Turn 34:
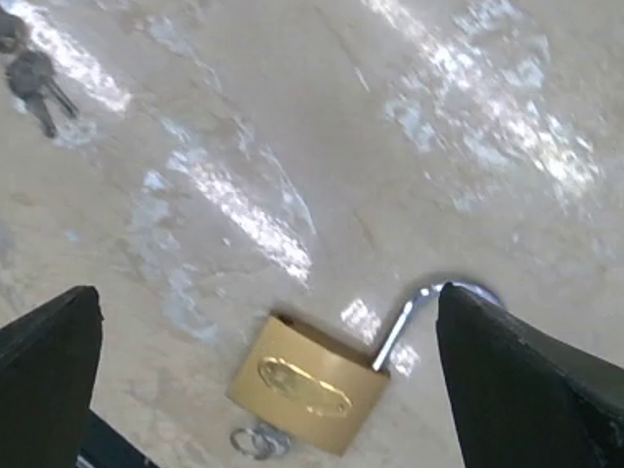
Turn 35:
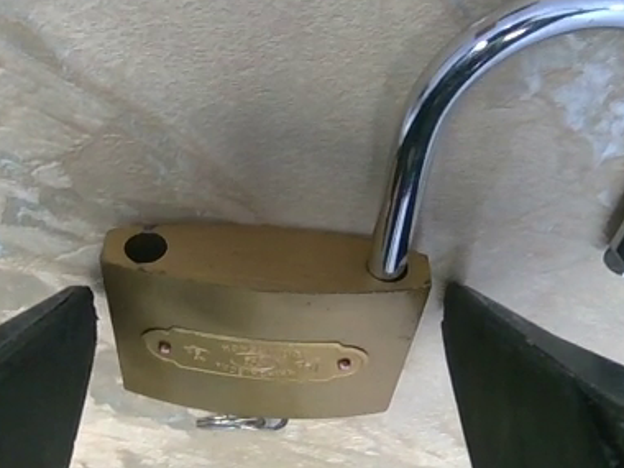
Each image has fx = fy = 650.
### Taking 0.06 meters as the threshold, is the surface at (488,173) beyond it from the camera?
yep

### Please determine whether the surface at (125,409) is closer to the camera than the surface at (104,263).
nope

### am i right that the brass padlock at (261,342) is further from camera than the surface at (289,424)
nope

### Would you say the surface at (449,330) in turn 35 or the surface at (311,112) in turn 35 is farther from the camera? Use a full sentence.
In terms of distance to the camera, between the surface at (449,330) in turn 35 and the surface at (311,112) in turn 35 the larger belongs to the surface at (449,330) in turn 35.

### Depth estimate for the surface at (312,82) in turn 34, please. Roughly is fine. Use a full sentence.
The z-distance from the camera to the surface at (312,82) in turn 34 is 0.30 meters.

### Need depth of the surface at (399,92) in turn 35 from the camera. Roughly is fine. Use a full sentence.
In camera coordinates, the surface at (399,92) in turn 35 has a depth of 0.11 meters.

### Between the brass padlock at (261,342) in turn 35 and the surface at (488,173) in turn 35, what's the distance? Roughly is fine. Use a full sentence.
distance from the brass padlock at (261,342) in turn 35 to the surface at (488,173) in turn 35 is roughly 0.06 meters

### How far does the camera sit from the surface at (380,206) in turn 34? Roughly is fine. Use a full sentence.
Along the camera's viewing axis, the surface at (380,206) in turn 34 is 0.31 meters out.

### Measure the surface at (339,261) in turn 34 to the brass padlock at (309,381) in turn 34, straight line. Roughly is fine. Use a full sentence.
A string stretched from the surface at (339,261) in turn 34 to the brass padlock at (309,381) in turn 34 would measure 0.06 meters.

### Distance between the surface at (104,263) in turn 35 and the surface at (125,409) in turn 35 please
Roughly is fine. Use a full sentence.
The Euclidean distance from the surface at (104,263) in turn 35 to the surface at (125,409) in turn 35 measures 0.08 meters.

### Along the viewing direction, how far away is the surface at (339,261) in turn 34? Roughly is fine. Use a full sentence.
The surface at (339,261) in turn 34 is at a depth of 0.32 meters.

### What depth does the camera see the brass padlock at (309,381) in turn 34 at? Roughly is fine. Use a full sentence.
Along the camera's viewing axis, the brass padlock at (309,381) in turn 34 is 0.32 meters out.

